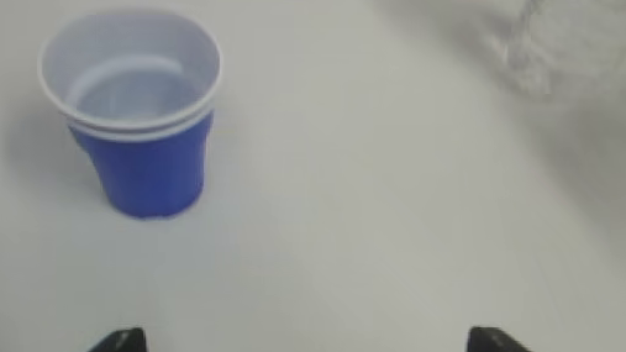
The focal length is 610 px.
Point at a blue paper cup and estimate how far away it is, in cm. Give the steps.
Location: (130, 77)
Opposite edges: (98, 14), (201, 186)
Size in pixels = sqrt((201 - 98)^2 + (186 - 14)^2) = 200 px
Physical size ≈ 9.0 cm
Depth = focal length * physical size / size in pixels = 610 * 9.0 / 200 = 27.4 cm
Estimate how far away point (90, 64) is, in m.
0.265
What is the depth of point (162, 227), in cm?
30.2
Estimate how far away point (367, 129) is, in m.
0.348
